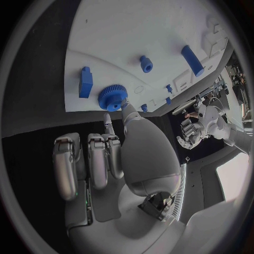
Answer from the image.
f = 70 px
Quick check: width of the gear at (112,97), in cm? Approx. 5.5 cm
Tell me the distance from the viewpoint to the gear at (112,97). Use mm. Approx. 120 mm
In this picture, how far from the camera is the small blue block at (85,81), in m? Approx. 0.061 m
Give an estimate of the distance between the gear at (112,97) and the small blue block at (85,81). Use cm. Approx. 6.2 cm
